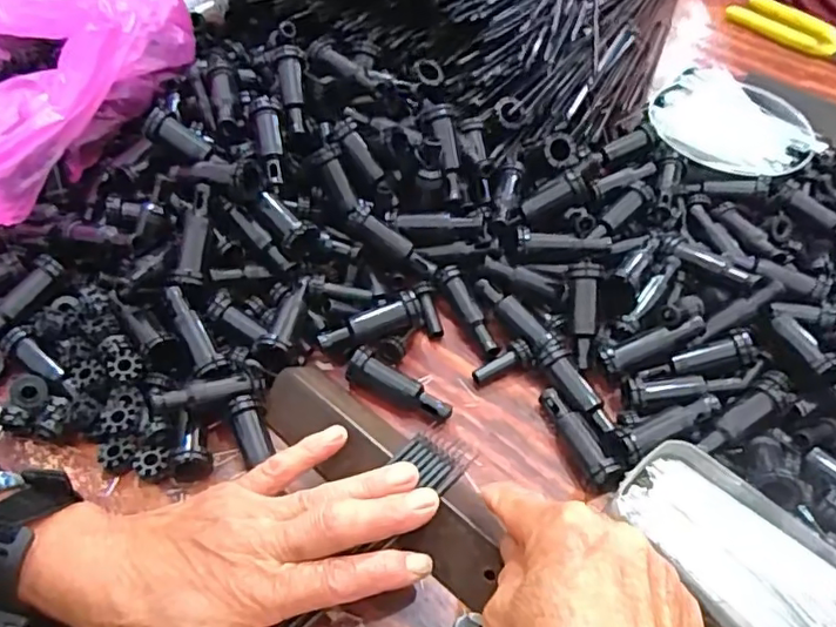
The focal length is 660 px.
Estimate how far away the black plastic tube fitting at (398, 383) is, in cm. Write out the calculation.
Edges: (347, 360), (449, 419)
Real span ~ 7.1 cm
Span in the image = sqrt((449 - 347)**2 + (419 - 360)**2) = 118 px
Distance = focal length * real span / span in the image = 660 * 7.1 / 118 = 39.7 cm
